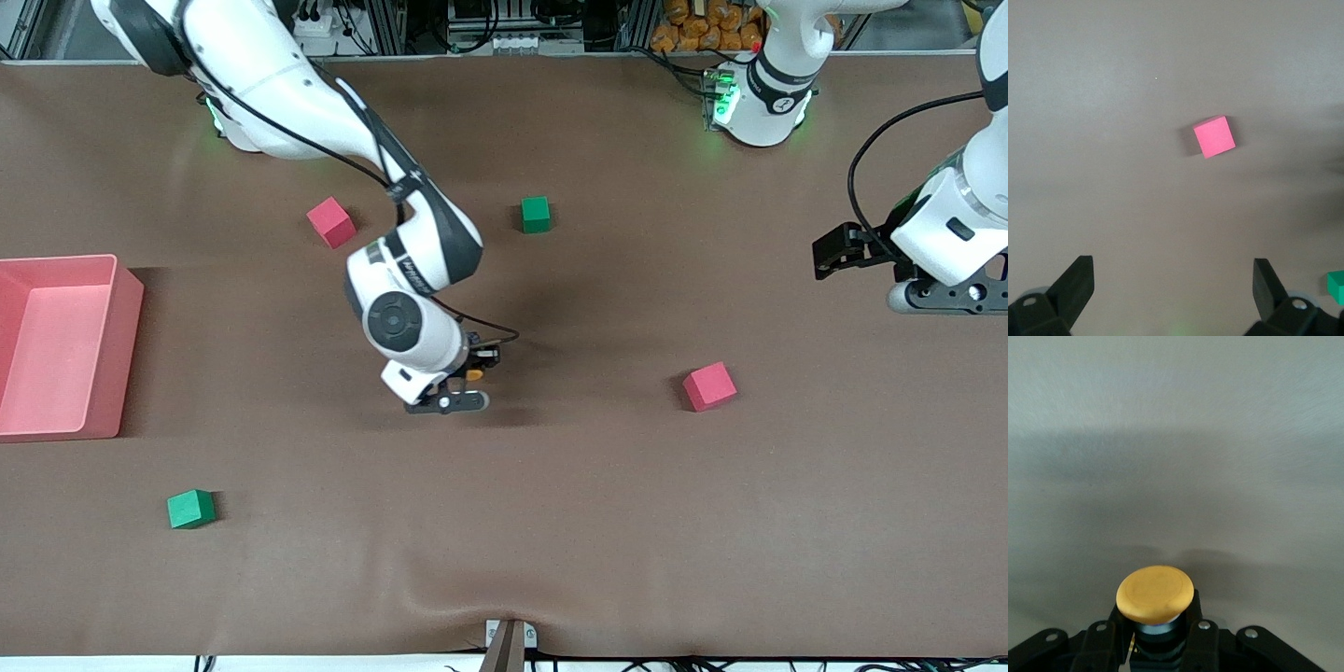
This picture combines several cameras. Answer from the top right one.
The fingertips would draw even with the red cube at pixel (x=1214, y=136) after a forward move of 13.2 inches.
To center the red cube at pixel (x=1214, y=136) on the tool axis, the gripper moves 2.1 inches to the right and 3.7 inches up.
